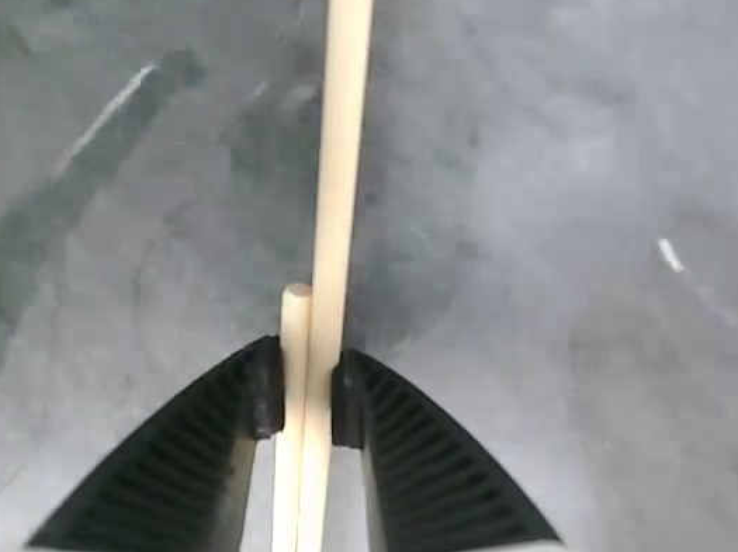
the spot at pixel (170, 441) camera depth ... 4 inches
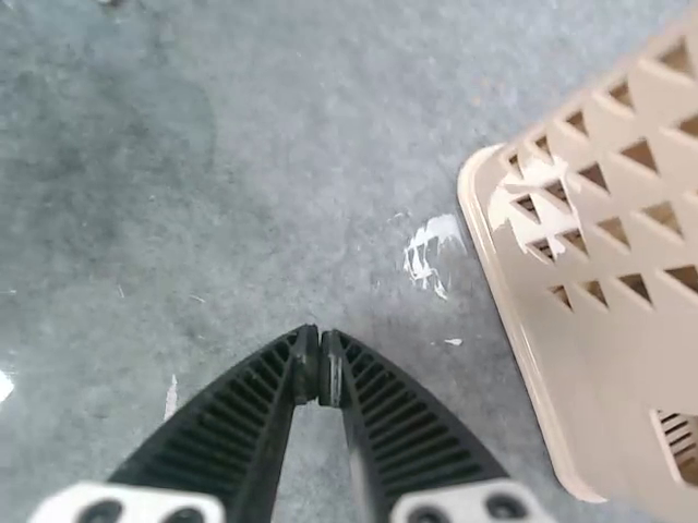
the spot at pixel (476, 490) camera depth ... 3 inches
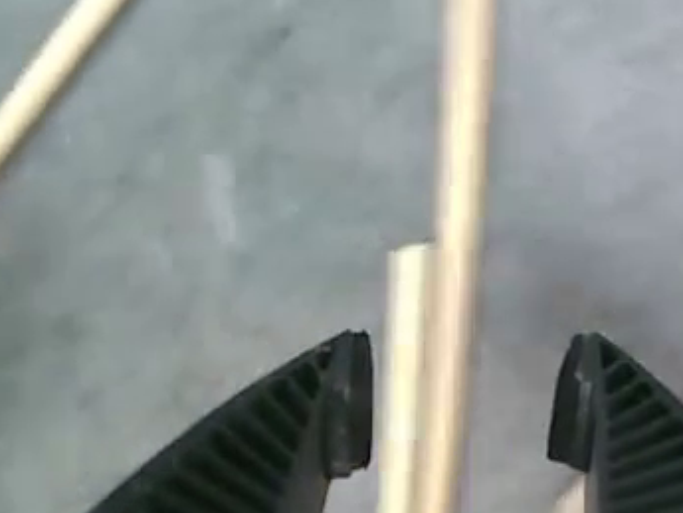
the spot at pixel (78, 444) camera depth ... 8 inches
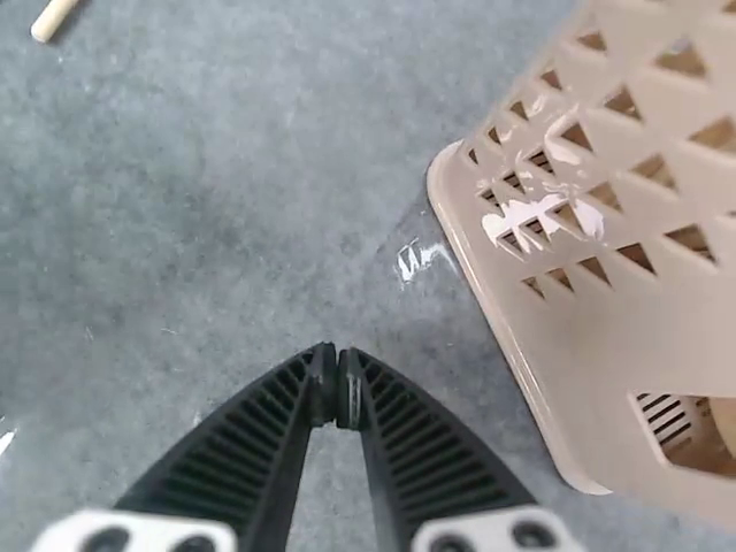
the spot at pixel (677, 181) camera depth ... 4 inches
